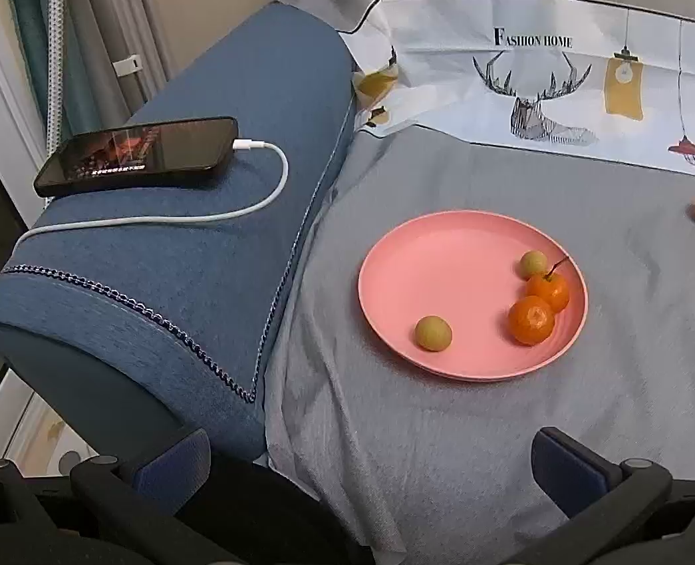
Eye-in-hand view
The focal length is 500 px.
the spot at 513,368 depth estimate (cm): 37.4
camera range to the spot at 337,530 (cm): 30.6
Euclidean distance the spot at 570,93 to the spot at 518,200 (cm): 28.0
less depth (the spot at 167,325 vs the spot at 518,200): spot at 167,325
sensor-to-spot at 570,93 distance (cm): 66.6
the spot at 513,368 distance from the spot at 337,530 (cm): 18.5
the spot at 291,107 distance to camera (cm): 47.9
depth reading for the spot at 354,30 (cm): 64.7
